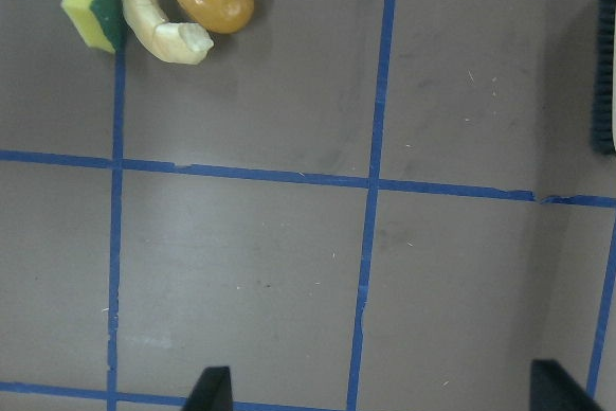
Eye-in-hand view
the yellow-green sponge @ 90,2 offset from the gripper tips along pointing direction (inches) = 10
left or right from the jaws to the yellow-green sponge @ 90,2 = left
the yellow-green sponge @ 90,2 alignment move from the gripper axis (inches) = left 9, then up 8
